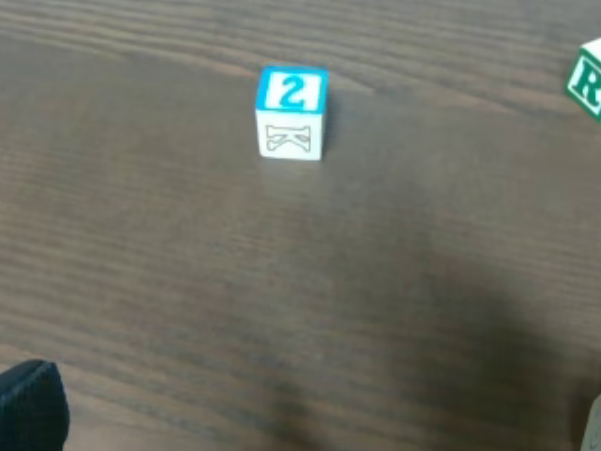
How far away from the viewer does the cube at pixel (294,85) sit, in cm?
It's roughly 26.5cm from the lens.

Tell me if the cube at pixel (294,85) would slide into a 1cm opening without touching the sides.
no

